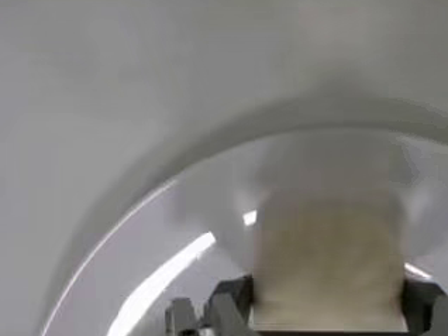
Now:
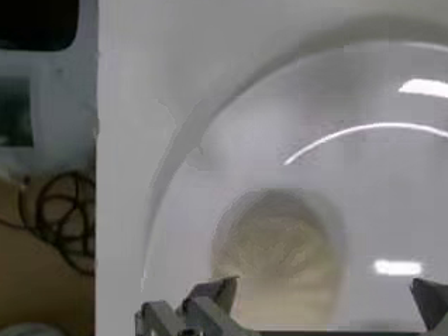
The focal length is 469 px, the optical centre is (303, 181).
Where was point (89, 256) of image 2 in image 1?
hidden
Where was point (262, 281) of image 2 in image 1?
out of view
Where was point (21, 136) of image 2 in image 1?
out of view
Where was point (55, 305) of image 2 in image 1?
out of view
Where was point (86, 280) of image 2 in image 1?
out of view
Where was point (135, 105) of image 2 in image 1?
[21, 213]
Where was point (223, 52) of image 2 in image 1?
[127, 145]
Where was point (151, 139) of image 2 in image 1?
[41, 254]
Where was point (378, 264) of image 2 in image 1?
out of view
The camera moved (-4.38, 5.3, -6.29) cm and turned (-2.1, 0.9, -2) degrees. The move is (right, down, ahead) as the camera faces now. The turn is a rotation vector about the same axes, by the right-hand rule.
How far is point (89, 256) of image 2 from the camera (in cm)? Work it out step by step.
In image 1: hidden, so can't triangulate
Depth by eye ≈ 104.0 cm
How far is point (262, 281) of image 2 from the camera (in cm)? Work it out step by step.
In image 1: out of view, so can't triangulate
Depth by eye ≈ 26.0 cm
